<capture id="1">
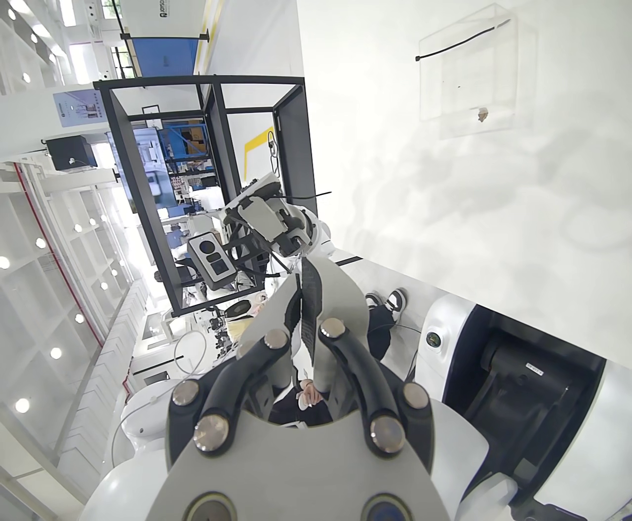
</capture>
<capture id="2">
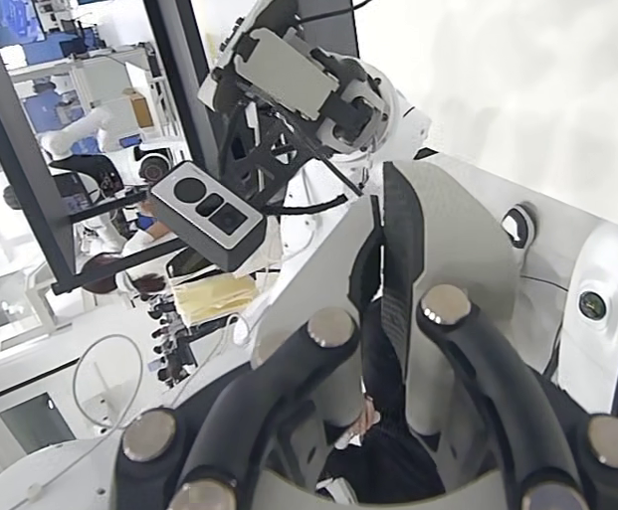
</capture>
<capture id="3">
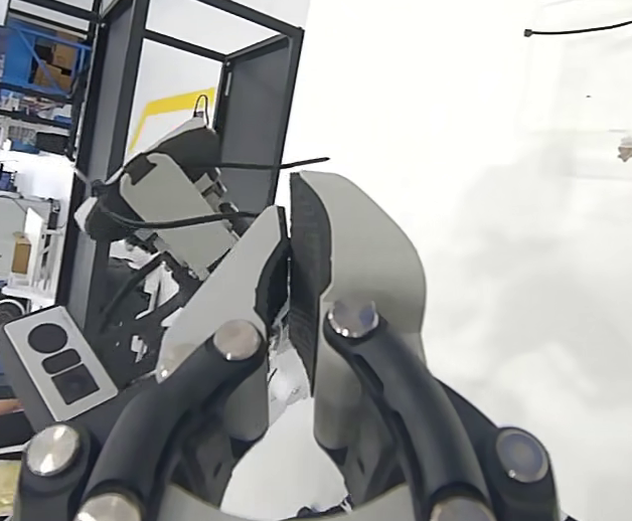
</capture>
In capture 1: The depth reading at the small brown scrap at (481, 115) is 10 in.
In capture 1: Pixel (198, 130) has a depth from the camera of 143 in.
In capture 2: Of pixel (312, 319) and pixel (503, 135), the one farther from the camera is pixel (503, 135).
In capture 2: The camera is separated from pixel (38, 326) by 190 in.
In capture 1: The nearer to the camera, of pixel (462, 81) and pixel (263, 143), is pixel (462, 81).
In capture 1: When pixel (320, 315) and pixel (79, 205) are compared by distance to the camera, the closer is pixel (320, 315).
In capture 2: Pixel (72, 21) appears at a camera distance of 148 in.
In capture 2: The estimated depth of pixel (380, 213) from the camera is 5 in.
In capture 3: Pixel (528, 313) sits 15 in from the camera.
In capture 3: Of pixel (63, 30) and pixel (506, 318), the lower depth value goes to pixel (506, 318).
